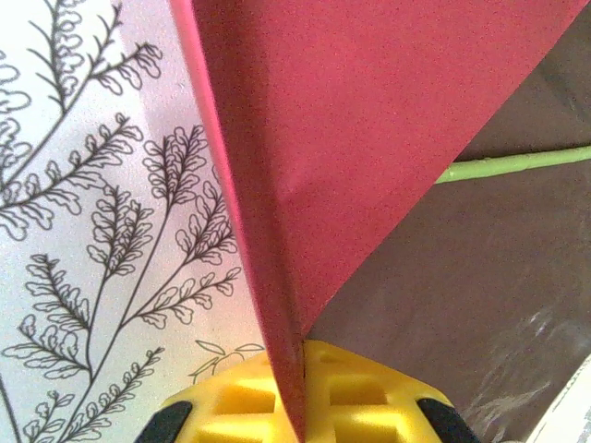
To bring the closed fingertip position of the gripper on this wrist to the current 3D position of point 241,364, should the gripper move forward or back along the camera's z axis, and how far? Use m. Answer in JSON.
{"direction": "back", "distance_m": 0.017}

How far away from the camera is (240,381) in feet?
0.23

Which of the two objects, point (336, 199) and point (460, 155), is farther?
point (460, 155)

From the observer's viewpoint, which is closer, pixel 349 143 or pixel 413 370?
pixel 349 143

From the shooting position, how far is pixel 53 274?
6.3 centimetres

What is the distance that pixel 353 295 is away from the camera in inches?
4.16

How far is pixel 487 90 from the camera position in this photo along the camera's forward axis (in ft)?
0.34

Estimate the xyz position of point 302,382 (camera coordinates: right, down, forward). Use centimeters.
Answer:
(0.1, 3.1, 6.9)

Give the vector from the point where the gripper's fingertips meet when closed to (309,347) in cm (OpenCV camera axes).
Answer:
(0.1, -0.6, -1.0)

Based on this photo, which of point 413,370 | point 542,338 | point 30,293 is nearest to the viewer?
point 30,293

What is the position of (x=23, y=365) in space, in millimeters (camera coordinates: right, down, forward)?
(-50, 26, 65)

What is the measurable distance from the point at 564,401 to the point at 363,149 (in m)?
0.36

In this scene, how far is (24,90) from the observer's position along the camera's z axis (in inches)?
2.08

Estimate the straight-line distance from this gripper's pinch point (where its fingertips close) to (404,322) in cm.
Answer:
4.9

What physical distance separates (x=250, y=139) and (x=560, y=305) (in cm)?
23.5

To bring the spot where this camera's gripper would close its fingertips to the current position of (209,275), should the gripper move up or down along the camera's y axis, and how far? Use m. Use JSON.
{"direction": "up", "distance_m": 0.024}

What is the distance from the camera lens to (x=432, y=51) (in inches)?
3.42

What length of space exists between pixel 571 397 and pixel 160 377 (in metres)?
0.38

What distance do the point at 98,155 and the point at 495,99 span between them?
0.10 meters

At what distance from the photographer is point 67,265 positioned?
0.208 ft

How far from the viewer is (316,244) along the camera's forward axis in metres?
0.09

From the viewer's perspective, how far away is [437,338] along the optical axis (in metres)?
0.14

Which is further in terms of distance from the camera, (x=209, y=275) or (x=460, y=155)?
(x=460, y=155)

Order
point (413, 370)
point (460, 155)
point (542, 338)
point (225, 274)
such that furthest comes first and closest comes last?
point (542, 338) > point (413, 370) > point (460, 155) > point (225, 274)

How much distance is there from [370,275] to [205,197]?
57mm

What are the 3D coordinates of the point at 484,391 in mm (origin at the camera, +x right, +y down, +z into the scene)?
(101, 93, 194)

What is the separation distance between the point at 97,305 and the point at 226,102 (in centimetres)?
4.6
